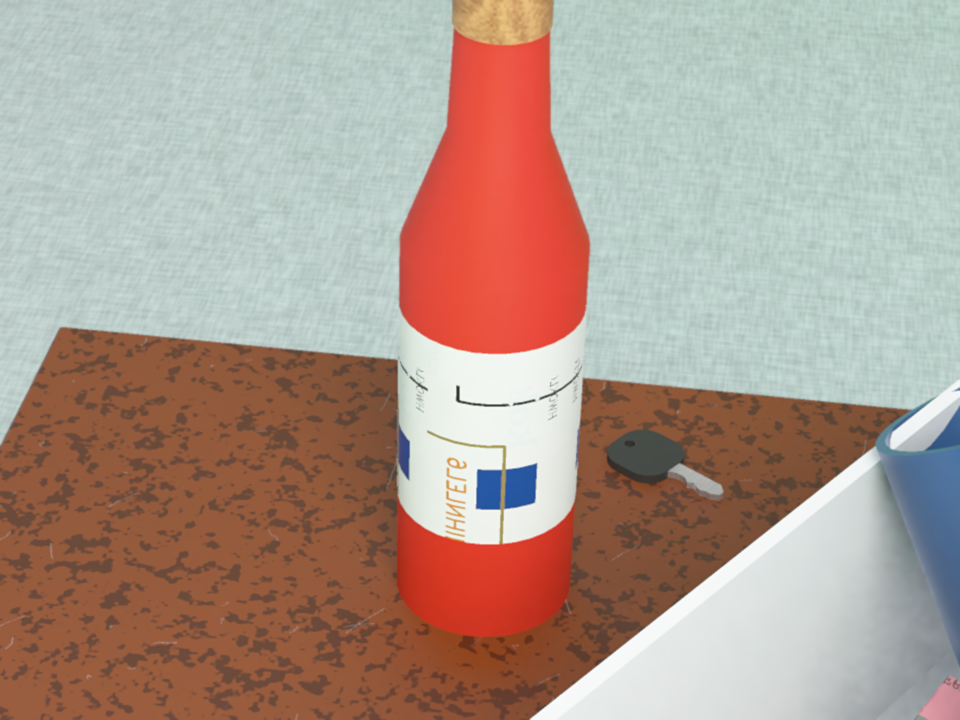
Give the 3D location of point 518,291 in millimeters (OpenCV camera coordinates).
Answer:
(12, -21, 740)

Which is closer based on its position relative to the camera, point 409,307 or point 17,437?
point 409,307

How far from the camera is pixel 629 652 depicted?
2.072 ft

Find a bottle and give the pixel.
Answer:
[491, 341]

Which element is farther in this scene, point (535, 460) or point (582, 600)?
point (582, 600)

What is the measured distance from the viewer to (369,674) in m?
0.80

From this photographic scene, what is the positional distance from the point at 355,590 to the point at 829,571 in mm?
194

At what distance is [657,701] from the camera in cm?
65.2

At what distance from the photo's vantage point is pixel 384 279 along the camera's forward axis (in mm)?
2464

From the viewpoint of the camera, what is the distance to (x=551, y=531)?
2.634 ft

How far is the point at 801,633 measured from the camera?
70.9cm

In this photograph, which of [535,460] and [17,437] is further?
[17,437]

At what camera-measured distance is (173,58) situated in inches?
112.05

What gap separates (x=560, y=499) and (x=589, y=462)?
0.10 metres

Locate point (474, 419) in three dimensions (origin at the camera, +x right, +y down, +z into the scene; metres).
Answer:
(-0.002, 0.019, 0.766)

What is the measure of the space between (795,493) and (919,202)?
1781 mm

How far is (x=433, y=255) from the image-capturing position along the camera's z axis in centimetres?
74.3

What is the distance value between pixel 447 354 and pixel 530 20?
0.367 ft
